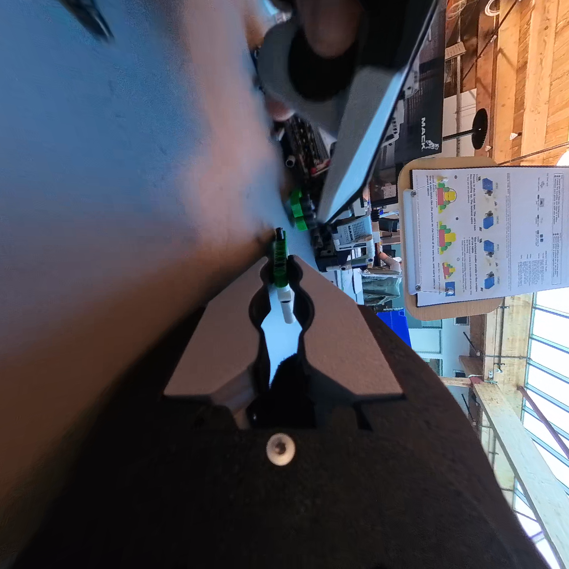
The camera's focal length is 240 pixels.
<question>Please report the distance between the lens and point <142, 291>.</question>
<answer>The photo places point <142, 291> at a depth of 8.1cm.</answer>
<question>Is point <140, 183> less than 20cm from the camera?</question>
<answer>yes</answer>
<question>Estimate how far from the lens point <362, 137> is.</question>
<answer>The camera is separated from point <362, 137> by 9.4cm.</answer>
